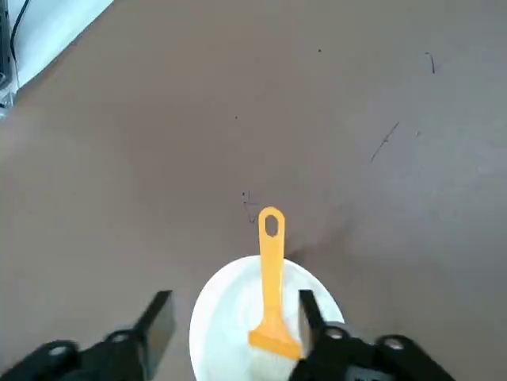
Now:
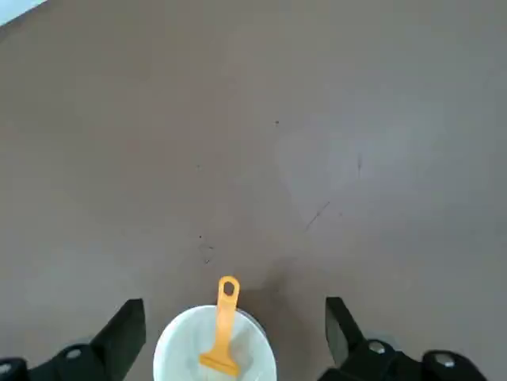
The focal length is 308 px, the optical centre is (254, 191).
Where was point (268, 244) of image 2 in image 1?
[324, 188]
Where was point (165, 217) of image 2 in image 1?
[205, 180]
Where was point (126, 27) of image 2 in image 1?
[162, 11]
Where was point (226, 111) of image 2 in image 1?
[261, 56]
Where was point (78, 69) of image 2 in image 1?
[123, 60]
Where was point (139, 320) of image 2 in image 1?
on the gripper
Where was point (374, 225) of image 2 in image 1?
[469, 138]
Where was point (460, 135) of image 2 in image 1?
out of view
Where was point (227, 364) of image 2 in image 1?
[284, 343]
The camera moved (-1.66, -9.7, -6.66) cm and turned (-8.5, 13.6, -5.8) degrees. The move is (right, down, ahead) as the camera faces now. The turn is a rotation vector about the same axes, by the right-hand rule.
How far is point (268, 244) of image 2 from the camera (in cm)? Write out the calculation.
In image 1: (324, 188)
Lens distortion: small
Without the rotation = (324, 188) rotated by (8.5, -13.6, 5.8) degrees = (252, 146)
Parallax in y = 146 − 244 = -98 px
Pixels from centre = 146 − 191 = -45 px
Depth = (focal length × move down − pixels from centre × move ahead) / parallax = (308 × (-9.7) − (-45) × (-6.66)) / (-98) = (-2987.6 − 299.7) / (-98) = -3287.3 / (-98) = 33.5 cm
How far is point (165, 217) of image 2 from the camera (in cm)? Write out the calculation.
In image 1: (205, 180)
Lens distortion: small
Without the rotation = (205, 180) rotated by (8.5, -13.6, 5.8) degrees = (128, 122)
Parallax in y = 122 − 217 = -95 px
Pixels from centre = 122 − 191 = -69 px
Depth = (focal length × move down − pixels from centre × move ahead) / parallax = (308 × (-9.7) − (-69) × (-6.66)) / (-95) = (-2987.6 − 459.54) / (-95) = -3447.14 / (-95) = 36.3 cm
